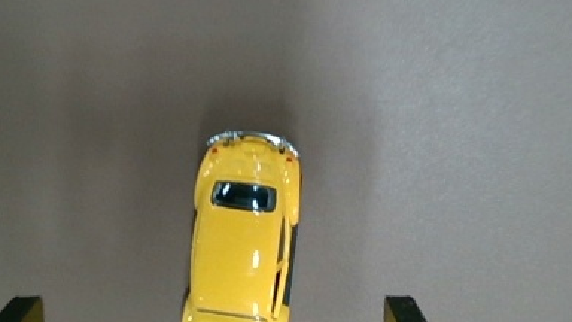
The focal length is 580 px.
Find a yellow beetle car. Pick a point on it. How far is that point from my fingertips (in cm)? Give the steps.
Where the fingertips would meet: pixel (215, 308), depth ≈ 16.4 cm
Yellow beetle car: pixel (236, 318), depth ≈ 23.3 cm
Ahead = object depth - fingertip depth = 23.3 - 16.4 = 6.9 cm
Right of the fingertips ≈ 0.4 cm
Down from the fingertips ≈ 3.0 cm
Distance = √(ahead² + right² + down²) = √(6.9² + 0.4² + 3.0²) = 7.5 cm
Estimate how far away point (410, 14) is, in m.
0.249
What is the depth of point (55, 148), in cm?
27.5
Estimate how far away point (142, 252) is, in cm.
27.4
